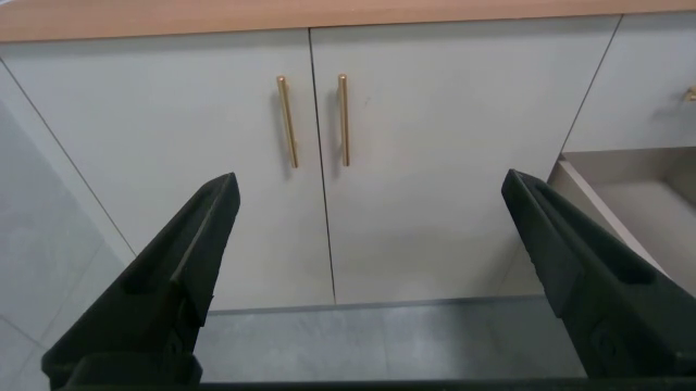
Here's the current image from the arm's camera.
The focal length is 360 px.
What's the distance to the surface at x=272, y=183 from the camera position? 59.1 cm or so.
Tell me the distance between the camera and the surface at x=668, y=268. Maybe 62.9 cm.
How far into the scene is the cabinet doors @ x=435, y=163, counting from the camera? It's 58.7 cm away.
